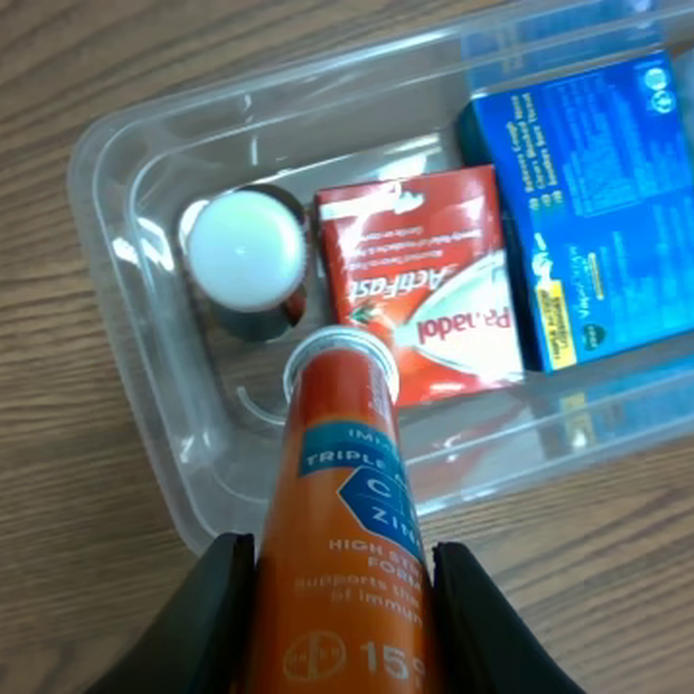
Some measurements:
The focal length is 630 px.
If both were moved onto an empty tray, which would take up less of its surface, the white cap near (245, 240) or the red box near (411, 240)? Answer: the white cap
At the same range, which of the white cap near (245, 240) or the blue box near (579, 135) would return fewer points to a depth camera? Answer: the white cap
